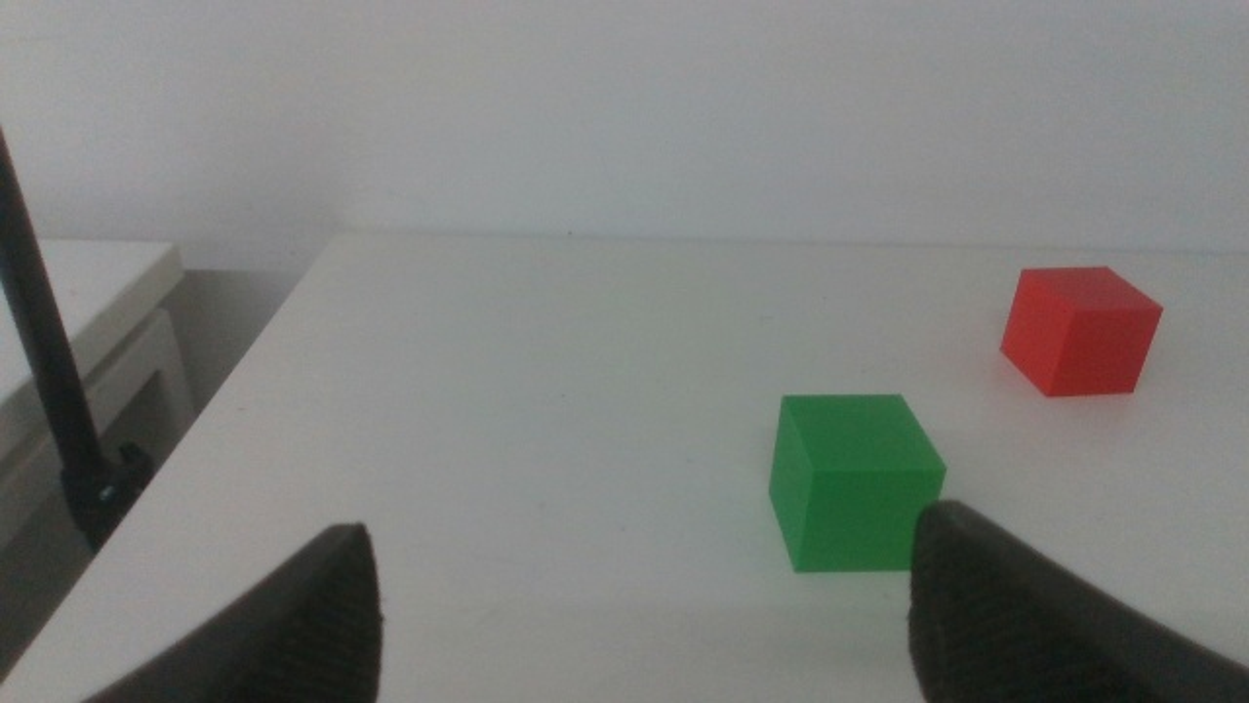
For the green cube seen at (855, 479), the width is 73 mm.
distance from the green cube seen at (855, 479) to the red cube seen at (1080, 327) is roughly 204 mm
